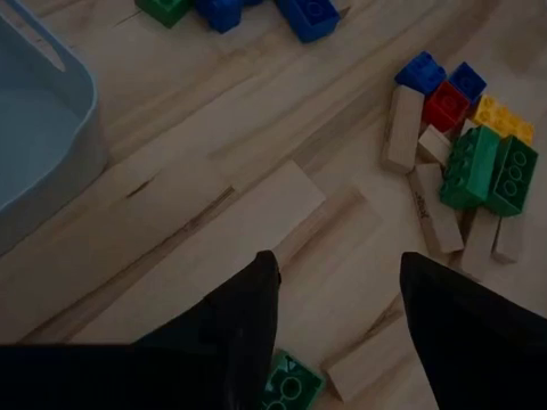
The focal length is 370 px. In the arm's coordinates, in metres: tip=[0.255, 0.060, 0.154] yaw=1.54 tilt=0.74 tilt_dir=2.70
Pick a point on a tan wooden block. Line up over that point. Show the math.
Tan wooden block: pixel (407, 103)
Going straight down, the gripper lands at: (246, 304)
Gap right in the image ≈ 0.126 m
Gap up in the image ≈ 0.170 m
Image right, in the arm's axes = (cos(yaw), sin(yaw)) = (cos(1.54), sin(1.54)) = (0.031, 1.000)
Image up, in the arm's axes = (-sin(yaw), cos(yaw)) = (-1.000, 0.031)
Move = gap right × image right + gap up × image up = 0.126 × (0.031, 1.000) + 0.170 × (-1.000, 0.031) = (-0.166, 0.131) m
Goal = tip + move = (0.255, 0.060) + (-0.166, 0.131) = (0.089, 0.191) m
Length of the move = √((-0.166)² + 0.131²) = 0.211 m
Already lined up (within 0.02 m)? 0.211 ≥ 0.02, so no
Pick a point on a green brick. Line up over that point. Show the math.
Green brick: pixel (468, 174)
Going straight down, the gripper lands at: (246, 304)
Gap right in the image ≈ 0.155 m
Gap up in the image ≈ 0.095 m
Image right, in the arm's axes = (cos(yaw), sin(yaw)) = (cos(1.54), sin(1.54)) = (0.031, 1.000)
Image up, in the arm's axes = (-sin(yaw), cos(yaw)) = (-1.000, 0.031)
Move = gap right × image right + gap up × image up = 0.155 × (0.031, 1.000) + 0.095 × (-1.000, 0.031) = (-0.090, 0.158) m
Goal = tip + move = (0.255, 0.060) + (-0.090, 0.158) = (0.165, 0.218) m
Length of the move = √((-0.090)² + 0.158²) = 0.182 m
Already lined up (within 0.02 m)? 0.182 ≥ 0.02, so no
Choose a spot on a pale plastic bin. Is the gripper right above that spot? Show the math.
Pale plastic bin: pixel (25, 155)
Going straight down, the gripper lands at: (246, 304)
Gap right in the image ≈ -0.145 m
Gap up in the image ≈ 0.087 m
Image right, in the arm's axes = (cos(yaw), sin(yaw)) = (cos(1.54), sin(1.54)) = (0.031, 1.000)
Image up, in the arm's axes = (-sin(yaw), cos(yaw)) = (-1.000, 0.031)
Move = gap right × image right + gap up × image up = -0.145 × (0.031, 1.000) + 0.087 × (-1.000, 0.031) = (-0.091, -0.142) m
Goal = tip + move = (0.255, 0.060) + (-0.091, -0.142) = (0.164, -0.082) m
Length of the move = √((-0.091)² + (-0.142)²) = 0.169 m
Lined up (within 0.02 m)? 0.169 ≥ 0.02, so no
